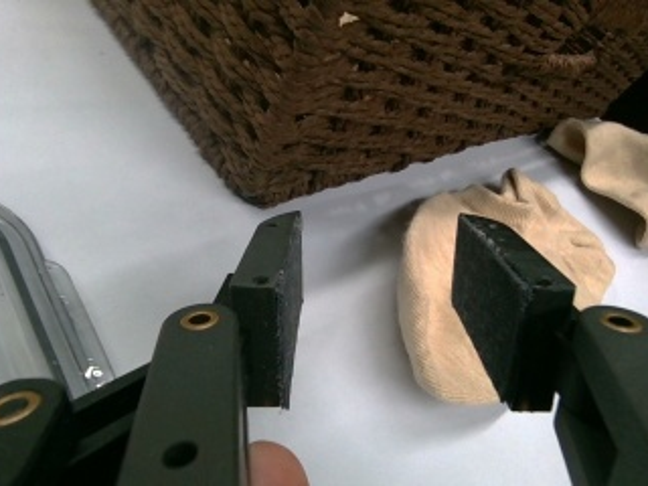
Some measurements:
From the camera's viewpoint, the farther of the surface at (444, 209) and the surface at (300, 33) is the surface at (444, 209).
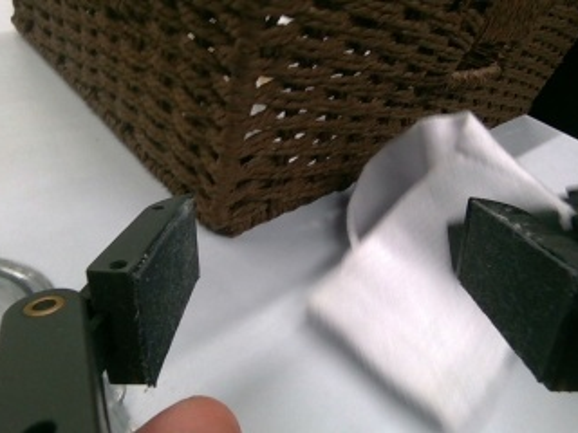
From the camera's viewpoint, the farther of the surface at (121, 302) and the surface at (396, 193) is the surface at (396, 193).
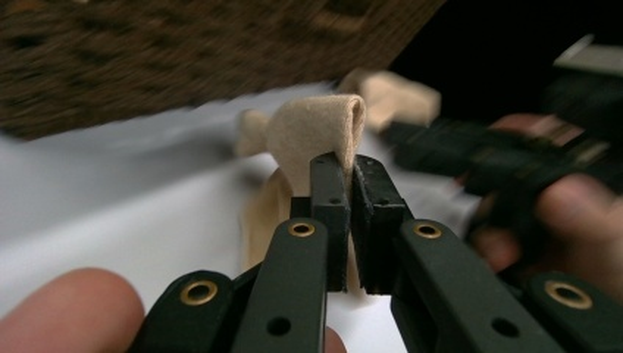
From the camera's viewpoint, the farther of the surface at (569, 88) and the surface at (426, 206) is the surface at (426, 206).
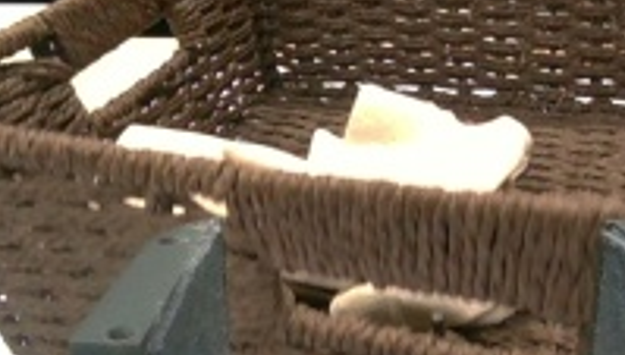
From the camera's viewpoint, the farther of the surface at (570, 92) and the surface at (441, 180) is the surface at (570, 92).
